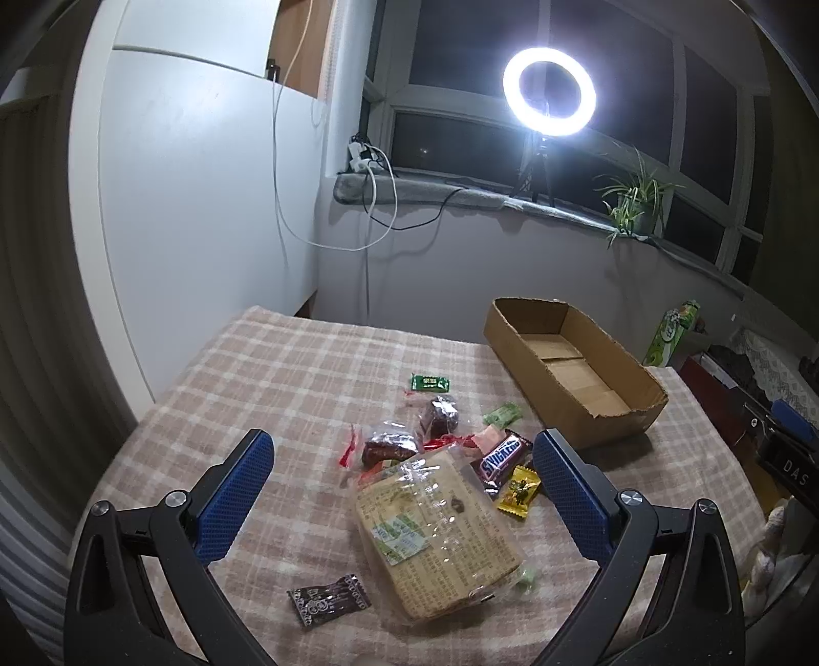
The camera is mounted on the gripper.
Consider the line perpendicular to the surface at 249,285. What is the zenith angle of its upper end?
89°.
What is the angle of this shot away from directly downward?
60°.
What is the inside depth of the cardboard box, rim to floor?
6 cm.
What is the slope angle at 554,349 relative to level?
2°.
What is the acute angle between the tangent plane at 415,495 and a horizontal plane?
16°.
